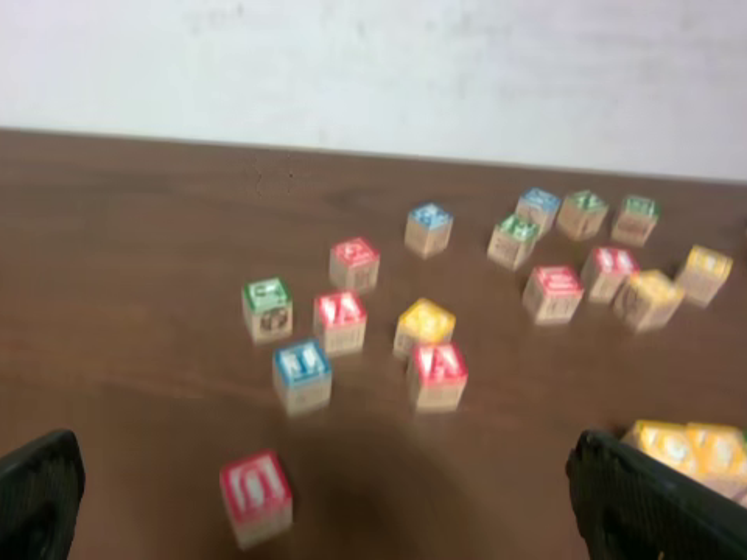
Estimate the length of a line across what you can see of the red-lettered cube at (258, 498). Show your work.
Actual span ≈ 3.2 cm
Edge pixels: (227, 510), (289, 487)
Span in pixels = √((289 - 227)² + (510 - 487)²) = 66 px
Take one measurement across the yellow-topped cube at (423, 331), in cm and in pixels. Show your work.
Actual span ≈ 3.5 cm
Edge pixels: (398, 323), (448, 339)
Span in pixels = √((448 - 398)² + (339 - 323)²) = 52 px
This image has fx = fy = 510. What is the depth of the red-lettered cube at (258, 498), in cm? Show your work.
Depth = focal length · actual span / span in pixels = 510 · 3.2 / 66 = 24.7 cm
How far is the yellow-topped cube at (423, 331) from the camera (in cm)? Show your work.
Depth = focal length · actual span / span in pixels = 510 · 3.5 / 52 = 34.3 cm
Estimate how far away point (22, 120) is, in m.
0.600
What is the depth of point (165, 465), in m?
0.296
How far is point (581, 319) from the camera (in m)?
0.400
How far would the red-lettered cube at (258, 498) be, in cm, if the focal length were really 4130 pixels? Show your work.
Depth = focal length · actual span / span in pixels = 4130 · 3.2 / 66 = 200.2 cm
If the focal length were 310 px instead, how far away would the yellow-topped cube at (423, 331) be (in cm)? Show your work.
Depth = focal length · actual span / span in pixels = 310 · 3.5 / 52 = 20.9 cm
